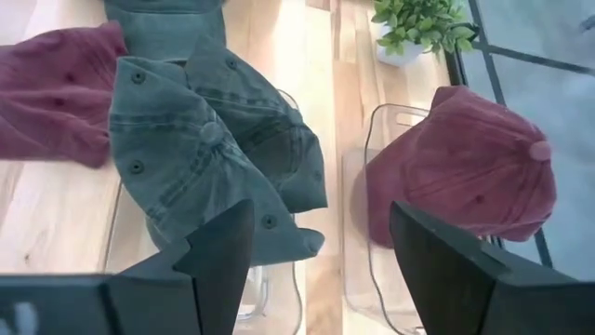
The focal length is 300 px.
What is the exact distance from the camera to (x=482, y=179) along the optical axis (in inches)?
11.90

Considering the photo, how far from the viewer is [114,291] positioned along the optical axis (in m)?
0.040

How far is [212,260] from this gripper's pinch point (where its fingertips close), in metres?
0.050

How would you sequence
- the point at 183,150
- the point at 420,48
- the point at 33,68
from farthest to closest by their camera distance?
the point at 420,48
the point at 33,68
the point at 183,150

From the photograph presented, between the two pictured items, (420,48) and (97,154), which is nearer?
(97,154)

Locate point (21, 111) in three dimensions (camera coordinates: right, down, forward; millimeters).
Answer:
(-273, -56, 295)

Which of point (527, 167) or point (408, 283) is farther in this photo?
point (527, 167)

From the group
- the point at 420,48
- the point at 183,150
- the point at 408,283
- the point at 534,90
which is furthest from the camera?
the point at 534,90

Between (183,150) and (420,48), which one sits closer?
(183,150)

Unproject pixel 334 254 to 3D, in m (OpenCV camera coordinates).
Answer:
(0.047, 0.113, 0.396)

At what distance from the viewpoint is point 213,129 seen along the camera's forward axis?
0.211 m

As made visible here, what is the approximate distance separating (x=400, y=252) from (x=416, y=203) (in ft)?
0.899

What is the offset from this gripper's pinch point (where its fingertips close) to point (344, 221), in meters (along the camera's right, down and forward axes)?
(0.053, 0.054, 0.306)

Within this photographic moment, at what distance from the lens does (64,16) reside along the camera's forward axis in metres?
0.407

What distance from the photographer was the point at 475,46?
2019mm

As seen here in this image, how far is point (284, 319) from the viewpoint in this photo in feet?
1.160

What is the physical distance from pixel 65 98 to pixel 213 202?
0.781 feet

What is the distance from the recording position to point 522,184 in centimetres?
28.3

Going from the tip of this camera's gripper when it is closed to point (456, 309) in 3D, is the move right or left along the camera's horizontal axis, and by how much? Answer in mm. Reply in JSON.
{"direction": "right", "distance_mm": 25}

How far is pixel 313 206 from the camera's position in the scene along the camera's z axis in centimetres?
25.6

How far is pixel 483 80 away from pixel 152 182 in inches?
87.46

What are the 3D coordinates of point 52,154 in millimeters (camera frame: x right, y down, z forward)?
(-272, -16, 331)

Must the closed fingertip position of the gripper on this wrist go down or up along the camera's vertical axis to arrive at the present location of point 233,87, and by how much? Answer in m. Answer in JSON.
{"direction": "up", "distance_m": 0.089}

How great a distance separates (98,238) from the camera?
0.329m

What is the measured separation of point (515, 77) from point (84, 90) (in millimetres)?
2463

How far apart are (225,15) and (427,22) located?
0.998 feet

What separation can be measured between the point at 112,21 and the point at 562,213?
227.6 centimetres
